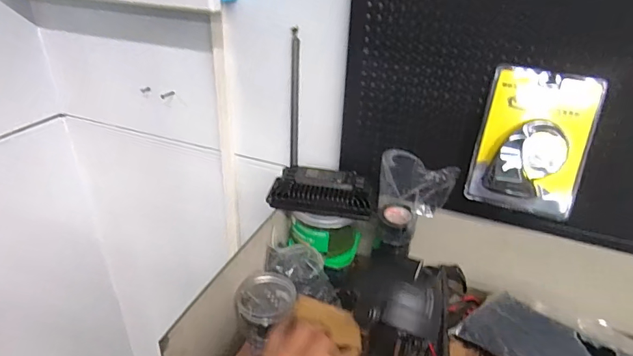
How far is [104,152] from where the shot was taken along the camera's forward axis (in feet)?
3.54

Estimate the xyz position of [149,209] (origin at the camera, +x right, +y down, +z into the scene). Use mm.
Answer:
(-460, 89, 1181)

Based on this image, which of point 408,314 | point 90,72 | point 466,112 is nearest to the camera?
point 408,314

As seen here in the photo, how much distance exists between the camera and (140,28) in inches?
37.58

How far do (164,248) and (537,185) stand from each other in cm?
99.5

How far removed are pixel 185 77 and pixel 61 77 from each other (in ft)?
0.86

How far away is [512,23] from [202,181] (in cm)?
86.0

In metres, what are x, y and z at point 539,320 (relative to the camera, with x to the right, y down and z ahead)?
(0.309, 0.198, 0.581)

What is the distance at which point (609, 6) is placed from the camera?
511 millimetres

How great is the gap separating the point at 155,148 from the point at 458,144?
2.594 feet

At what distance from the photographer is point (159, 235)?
3.953 feet

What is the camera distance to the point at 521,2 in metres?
0.54

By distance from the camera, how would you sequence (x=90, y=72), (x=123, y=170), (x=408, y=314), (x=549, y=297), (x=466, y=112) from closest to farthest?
(x=408, y=314)
(x=466, y=112)
(x=549, y=297)
(x=90, y=72)
(x=123, y=170)

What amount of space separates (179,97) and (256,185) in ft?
1.15

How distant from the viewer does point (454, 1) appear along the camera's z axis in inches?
22.61

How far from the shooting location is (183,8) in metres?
0.65

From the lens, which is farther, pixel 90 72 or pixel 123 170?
pixel 123 170

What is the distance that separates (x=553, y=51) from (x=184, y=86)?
0.81m

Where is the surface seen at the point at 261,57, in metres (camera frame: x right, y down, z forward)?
(-0.097, -0.213, 0.766)

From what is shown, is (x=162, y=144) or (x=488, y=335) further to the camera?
(x=162, y=144)

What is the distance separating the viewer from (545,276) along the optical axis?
78.3 centimetres

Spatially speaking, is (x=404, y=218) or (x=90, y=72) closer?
(x=404, y=218)

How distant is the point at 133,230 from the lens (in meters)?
1.19
